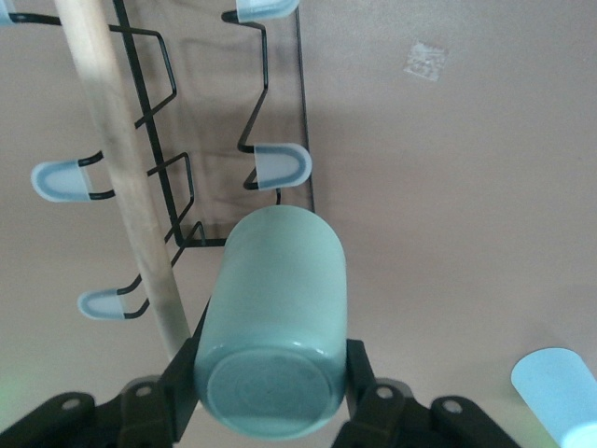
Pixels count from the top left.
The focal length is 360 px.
Can you tell how far the point at (x=439, y=379) is from the camera? Roughly is fine. Reply in plain English.
The distance between the lens and the point at (x=439, y=379) is 42 cm.
Length of the straight line joining the point at (x=137, y=98) and the point at (x=439, y=379)? Roughly is fine. Reply in plain English.
Taking depth into account, the point at (x=137, y=98) and the point at (x=439, y=379) are 43 cm apart.
The point at (x=322, y=252) vs the point at (x=457, y=309), which is nearer the lens? Reply in plain English.
Between the point at (x=322, y=252) and the point at (x=457, y=309), the one closer to the camera is the point at (x=322, y=252).
Estimate the camera's range to the point at (x=119, y=277). Roughly is fine. Reply in plain English.
In this image, the depth of the point at (x=119, y=277) is roughly 37 cm.
The point at (x=546, y=367) and the point at (x=409, y=45): which of them is farther from the lens? Reply in plain English.
From the camera's viewpoint, the farther of the point at (x=546, y=367) and the point at (x=409, y=45) is the point at (x=546, y=367).
So how far away from us is the point at (x=137, y=98) in this picture? Roughly is fine. Reply in plain English.
The point at (x=137, y=98) appears at a camera distance of 29 cm.
